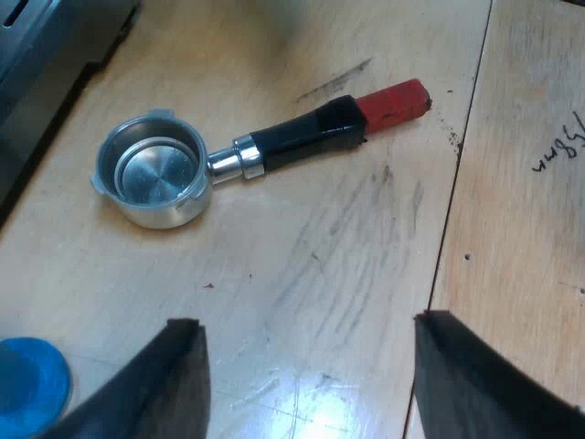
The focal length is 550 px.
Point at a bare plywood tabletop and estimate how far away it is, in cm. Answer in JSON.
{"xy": [347, 274], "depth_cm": 32.2}
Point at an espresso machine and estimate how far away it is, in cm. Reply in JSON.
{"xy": [37, 46], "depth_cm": 31.0}
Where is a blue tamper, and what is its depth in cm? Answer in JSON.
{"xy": [27, 384], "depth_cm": 25.6}
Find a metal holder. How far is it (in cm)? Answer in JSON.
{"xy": [256, 151], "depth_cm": 32.7}
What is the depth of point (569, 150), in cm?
37.1
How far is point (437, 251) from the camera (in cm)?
33.3
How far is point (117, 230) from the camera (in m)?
0.324
